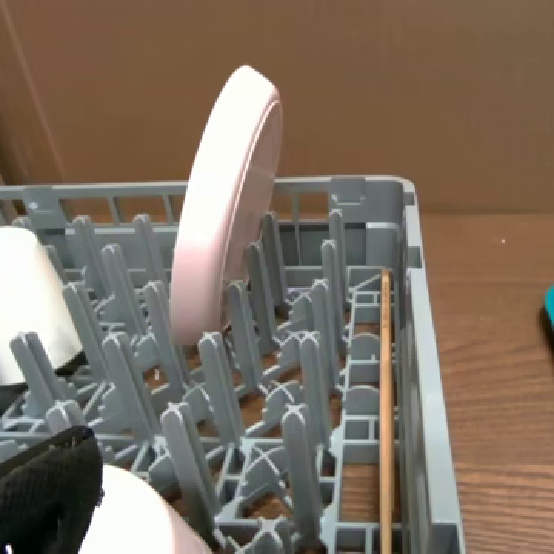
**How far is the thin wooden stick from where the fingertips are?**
32.6 cm.

